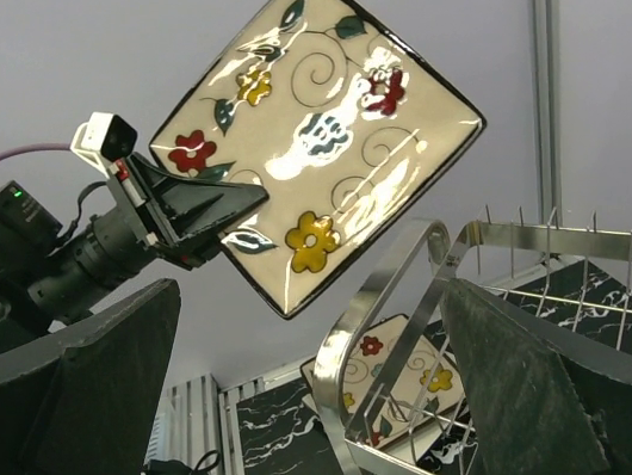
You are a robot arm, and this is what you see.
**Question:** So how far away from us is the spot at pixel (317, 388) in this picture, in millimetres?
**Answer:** 303 mm

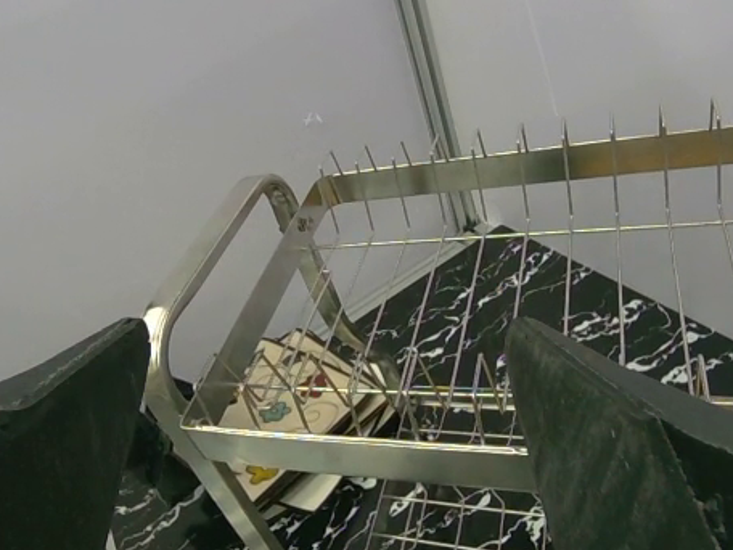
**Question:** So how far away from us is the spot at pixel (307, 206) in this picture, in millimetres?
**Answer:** 492 mm

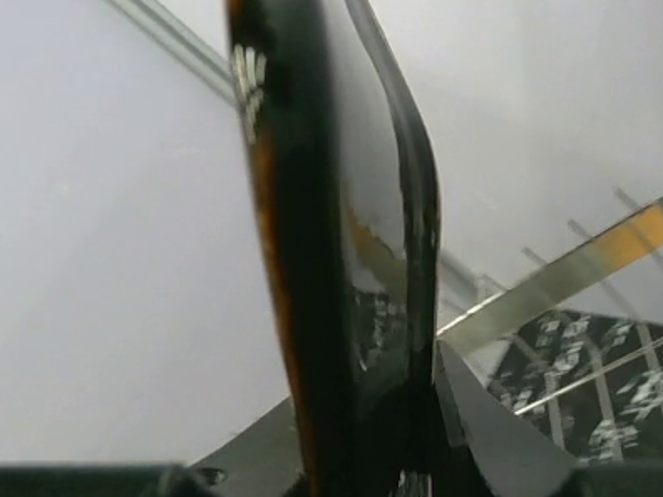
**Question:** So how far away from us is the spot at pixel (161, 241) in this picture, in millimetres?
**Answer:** 809 mm

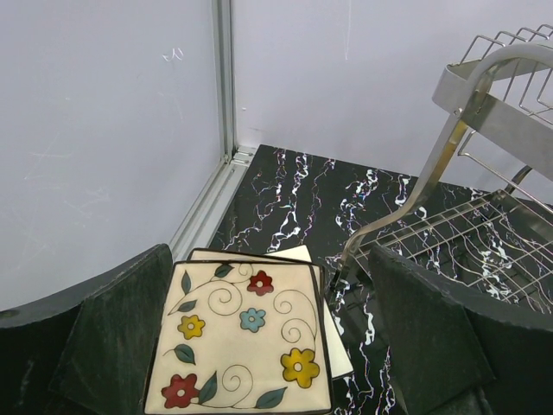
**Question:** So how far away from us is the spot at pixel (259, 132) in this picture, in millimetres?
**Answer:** 797 mm

